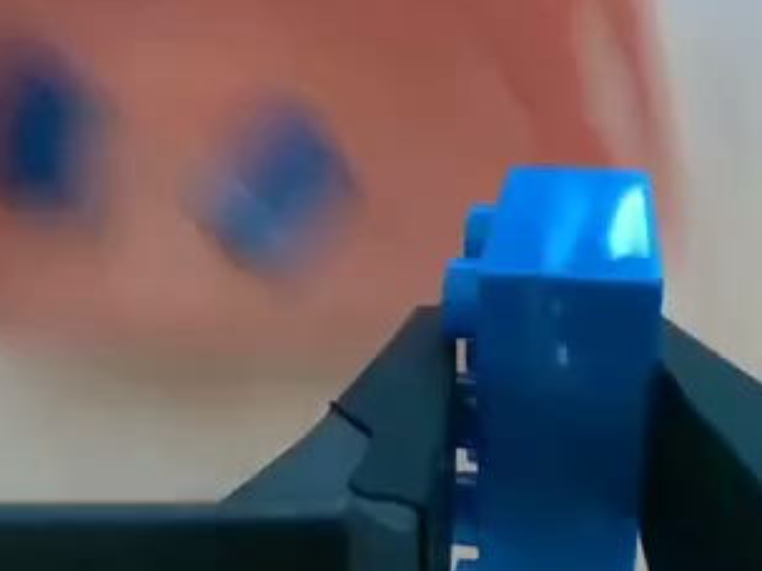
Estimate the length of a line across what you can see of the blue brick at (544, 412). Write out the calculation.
True size ≈ 1.8 cm
Edge pixels: (473, 412), (646, 414)
Size in pixels = √((646 − 473)² + (414 − 412)²) = 173 px
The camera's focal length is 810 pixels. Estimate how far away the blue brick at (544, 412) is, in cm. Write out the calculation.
Distance = focal length × true size ÷ size in pixels = 810 × 1.8 ÷ 173 = 8.4 cm
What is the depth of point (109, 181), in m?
0.349
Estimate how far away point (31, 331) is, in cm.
32.0
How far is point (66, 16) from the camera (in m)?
0.364
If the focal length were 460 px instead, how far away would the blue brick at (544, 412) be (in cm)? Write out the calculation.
Distance = focal length × true size ÷ size in pixels = 460 × 1.8 ÷ 173 = 4.8 cm
